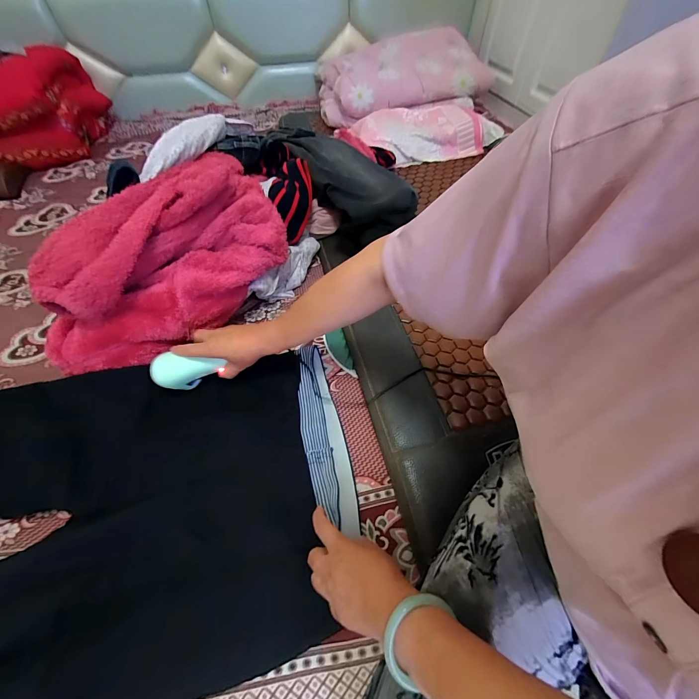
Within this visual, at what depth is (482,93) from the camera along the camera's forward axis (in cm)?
128.5

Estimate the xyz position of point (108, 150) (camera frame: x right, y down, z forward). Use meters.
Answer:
(-0.957, -0.791, 1.202)

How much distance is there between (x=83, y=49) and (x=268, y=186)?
1.321 m

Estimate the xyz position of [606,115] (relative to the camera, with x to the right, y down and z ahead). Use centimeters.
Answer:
(12.2, -11.2, 14.4)

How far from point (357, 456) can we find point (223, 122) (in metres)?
0.800

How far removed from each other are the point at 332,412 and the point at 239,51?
163.6 cm

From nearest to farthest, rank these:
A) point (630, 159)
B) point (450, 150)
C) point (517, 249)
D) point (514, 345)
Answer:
1. point (630, 159)
2. point (517, 249)
3. point (514, 345)
4. point (450, 150)

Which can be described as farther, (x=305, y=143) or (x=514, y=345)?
(x=305, y=143)

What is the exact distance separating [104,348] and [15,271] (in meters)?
0.587

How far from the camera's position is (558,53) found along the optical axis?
1.212 meters

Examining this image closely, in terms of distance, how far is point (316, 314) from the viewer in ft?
1.303

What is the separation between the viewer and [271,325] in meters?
0.454

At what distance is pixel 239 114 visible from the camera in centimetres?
143.5

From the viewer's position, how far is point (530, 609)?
28.2 cm

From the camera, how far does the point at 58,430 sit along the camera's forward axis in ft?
1.582

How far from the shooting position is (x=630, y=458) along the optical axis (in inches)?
6.31

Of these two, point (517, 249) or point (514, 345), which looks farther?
point (514, 345)

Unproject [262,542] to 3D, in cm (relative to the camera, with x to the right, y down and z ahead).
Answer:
(-11.3, 25.0, 39.2)

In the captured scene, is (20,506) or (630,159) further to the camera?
(20,506)

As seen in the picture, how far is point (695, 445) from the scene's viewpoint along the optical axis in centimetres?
14.0

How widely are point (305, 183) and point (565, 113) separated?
2.335ft

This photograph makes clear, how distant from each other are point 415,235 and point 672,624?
0.961 feet

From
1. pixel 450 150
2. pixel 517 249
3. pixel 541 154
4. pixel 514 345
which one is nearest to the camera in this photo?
pixel 541 154
